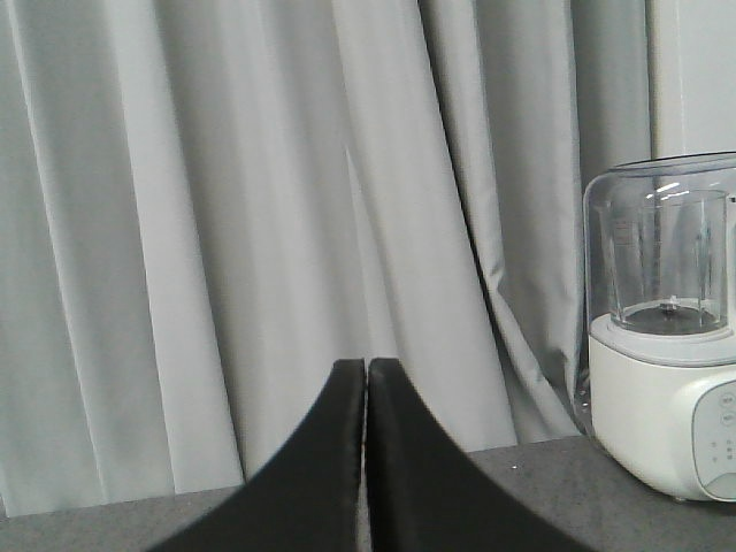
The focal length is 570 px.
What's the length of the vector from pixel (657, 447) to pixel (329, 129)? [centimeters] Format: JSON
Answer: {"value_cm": 52.1}
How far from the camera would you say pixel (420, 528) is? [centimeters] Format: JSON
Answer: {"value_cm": 6.3}
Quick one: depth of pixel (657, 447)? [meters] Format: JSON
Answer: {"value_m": 0.594}
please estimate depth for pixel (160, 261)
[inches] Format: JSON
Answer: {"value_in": 28.8}
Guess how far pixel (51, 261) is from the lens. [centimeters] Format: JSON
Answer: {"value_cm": 74.8}
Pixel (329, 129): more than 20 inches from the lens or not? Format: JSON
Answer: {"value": true}
